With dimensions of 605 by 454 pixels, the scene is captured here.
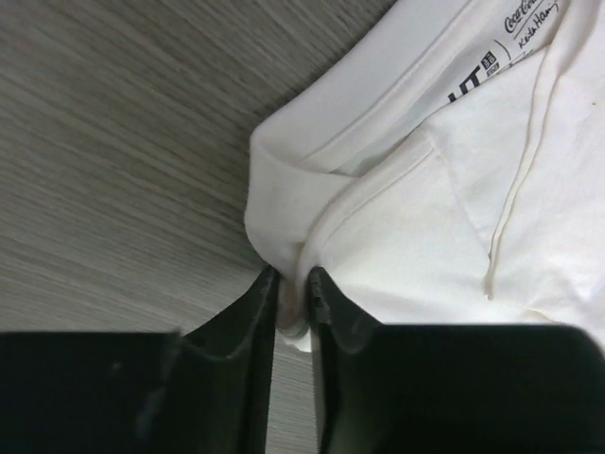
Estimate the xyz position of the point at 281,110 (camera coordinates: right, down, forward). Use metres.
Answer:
(-0.007, -0.040, 0.125)

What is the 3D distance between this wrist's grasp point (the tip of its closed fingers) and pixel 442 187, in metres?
0.07

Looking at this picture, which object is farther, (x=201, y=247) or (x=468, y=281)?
(x=468, y=281)

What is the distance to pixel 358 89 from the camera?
12.8cm

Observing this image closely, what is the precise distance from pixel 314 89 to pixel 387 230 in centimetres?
6.4

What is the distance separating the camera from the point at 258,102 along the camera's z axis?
0.406 feet

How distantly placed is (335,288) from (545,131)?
0.12 metres

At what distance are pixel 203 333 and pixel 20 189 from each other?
0.273ft

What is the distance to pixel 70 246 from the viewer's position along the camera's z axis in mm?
127

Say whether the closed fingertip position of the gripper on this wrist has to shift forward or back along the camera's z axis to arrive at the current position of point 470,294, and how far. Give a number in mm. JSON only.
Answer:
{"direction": "forward", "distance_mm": 34}

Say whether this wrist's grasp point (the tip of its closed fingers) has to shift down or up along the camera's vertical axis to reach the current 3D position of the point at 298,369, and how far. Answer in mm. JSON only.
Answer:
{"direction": "down", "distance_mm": 52}

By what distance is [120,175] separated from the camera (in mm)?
121

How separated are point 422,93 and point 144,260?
0.12m

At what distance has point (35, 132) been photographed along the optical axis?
10.9cm

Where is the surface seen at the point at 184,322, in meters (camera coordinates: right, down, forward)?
(-0.049, 0.039, 0.154)

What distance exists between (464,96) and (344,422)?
0.13 metres

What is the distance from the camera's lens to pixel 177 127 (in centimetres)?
12.0

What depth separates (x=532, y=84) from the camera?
0.479 ft

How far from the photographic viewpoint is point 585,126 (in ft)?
0.52

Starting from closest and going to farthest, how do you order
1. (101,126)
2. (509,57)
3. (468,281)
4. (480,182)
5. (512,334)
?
1. (512,334)
2. (101,126)
3. (509,57)
4. (480,182)
5. (468,281)

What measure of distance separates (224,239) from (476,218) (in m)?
0.11

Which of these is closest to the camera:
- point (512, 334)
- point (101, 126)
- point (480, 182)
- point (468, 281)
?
point (512, 334)

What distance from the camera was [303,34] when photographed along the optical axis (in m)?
0.12

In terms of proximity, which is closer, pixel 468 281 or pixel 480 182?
pixel 480 182

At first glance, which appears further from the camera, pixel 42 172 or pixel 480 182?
pixel 480 182

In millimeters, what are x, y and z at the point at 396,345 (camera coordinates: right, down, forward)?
(9, 11, 36)

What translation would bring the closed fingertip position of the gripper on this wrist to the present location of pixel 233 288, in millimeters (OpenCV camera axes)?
(-26, 6, 4)
